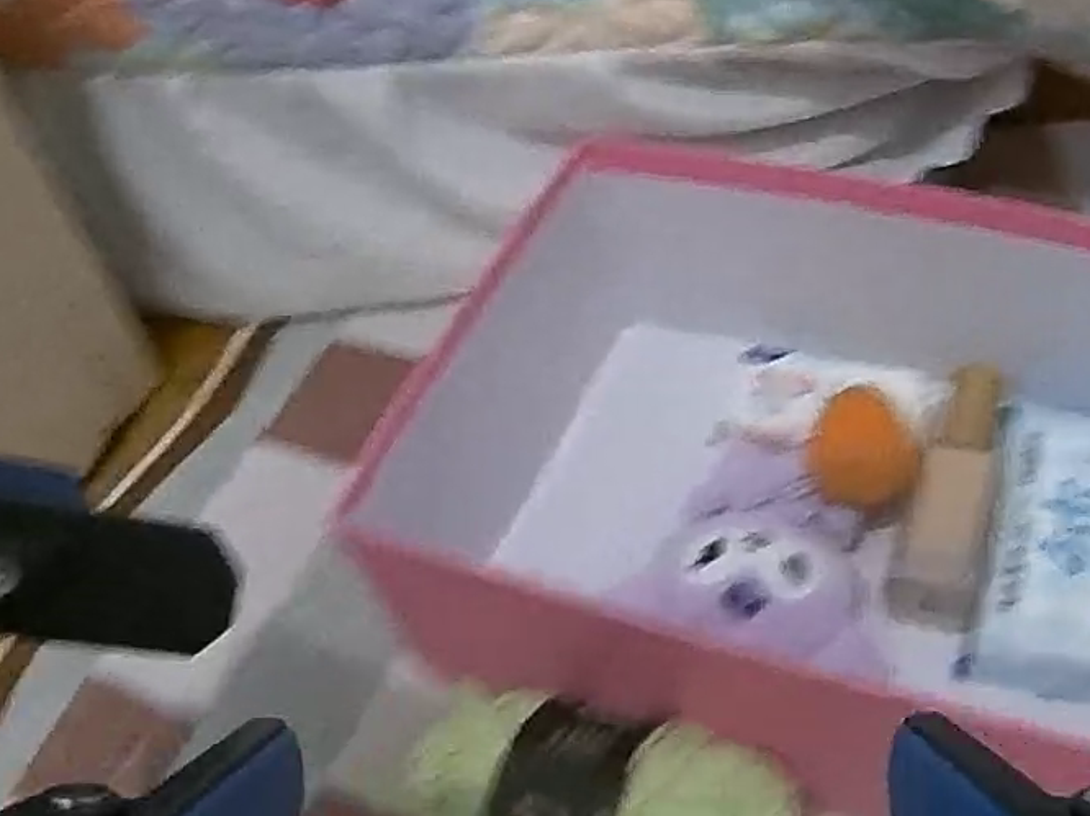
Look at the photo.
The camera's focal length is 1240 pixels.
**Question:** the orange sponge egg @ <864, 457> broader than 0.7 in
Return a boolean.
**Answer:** true

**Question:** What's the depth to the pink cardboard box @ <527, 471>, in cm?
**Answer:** 50.8 cm

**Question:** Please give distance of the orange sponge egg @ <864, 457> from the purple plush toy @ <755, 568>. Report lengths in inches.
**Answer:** 2.3 in

